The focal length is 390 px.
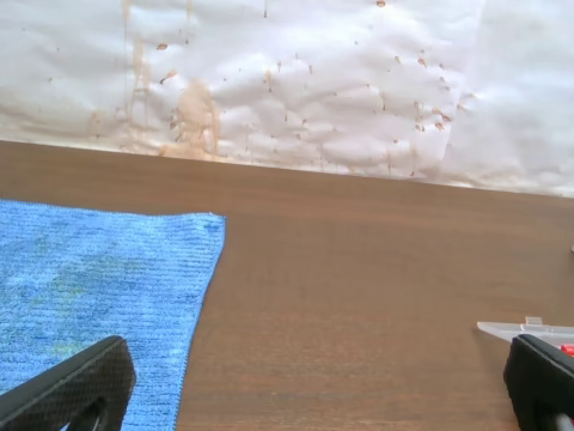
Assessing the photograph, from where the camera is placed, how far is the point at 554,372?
0.07m

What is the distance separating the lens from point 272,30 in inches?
21.06

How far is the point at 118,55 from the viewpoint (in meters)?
0.55

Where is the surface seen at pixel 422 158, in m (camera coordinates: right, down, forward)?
(0.220, -0.092, 0.614)

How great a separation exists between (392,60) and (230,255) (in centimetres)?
36.6

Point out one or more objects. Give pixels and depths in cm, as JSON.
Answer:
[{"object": "cloth", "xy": [55, 287], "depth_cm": 34.1}]

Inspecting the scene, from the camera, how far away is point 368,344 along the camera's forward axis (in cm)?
32.2

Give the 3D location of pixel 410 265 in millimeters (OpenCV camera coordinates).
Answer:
(139, 55, 425)

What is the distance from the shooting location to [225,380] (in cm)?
28.0

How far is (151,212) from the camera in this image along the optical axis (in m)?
0.47

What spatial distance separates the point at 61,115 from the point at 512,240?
0.66m

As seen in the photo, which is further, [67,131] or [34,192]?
[67,131]

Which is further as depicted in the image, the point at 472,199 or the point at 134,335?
the point at 472,199

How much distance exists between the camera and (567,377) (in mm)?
68

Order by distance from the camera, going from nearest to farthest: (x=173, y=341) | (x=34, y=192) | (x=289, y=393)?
(x=289, y=393), (x=173, y=341), (x=34, y=192)

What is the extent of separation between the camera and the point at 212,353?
29.9cm

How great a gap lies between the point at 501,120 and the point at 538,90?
6.7cm

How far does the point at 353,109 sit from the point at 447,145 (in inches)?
6.51
